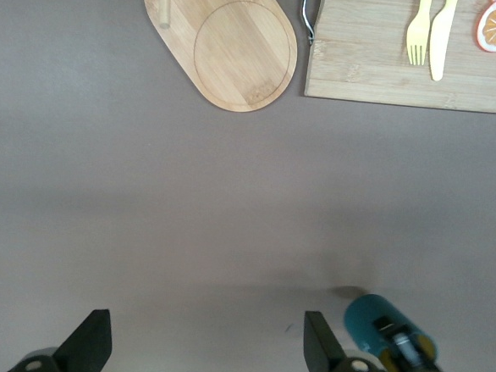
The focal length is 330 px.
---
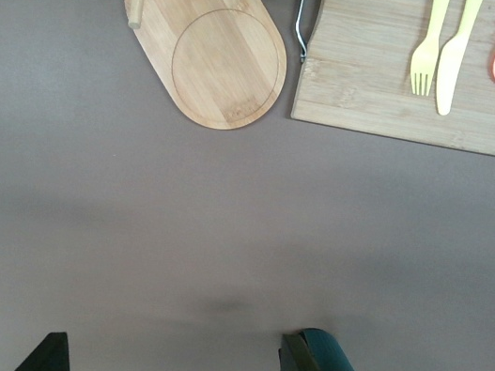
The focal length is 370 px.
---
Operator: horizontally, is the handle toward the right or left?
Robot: Right.
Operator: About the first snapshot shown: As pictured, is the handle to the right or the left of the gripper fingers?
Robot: Left.
